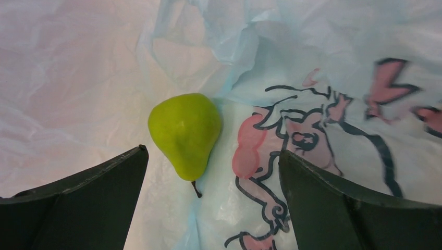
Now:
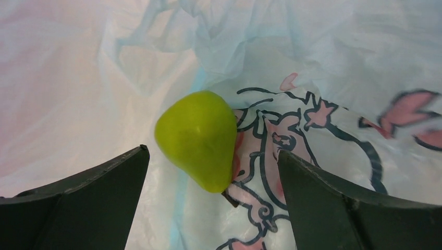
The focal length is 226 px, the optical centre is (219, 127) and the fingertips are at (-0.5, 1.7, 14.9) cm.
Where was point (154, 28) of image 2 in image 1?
[171, 19]
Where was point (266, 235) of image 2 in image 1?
[277, 233]
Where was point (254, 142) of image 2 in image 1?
[276, 141]
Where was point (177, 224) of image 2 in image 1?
[194, 211]
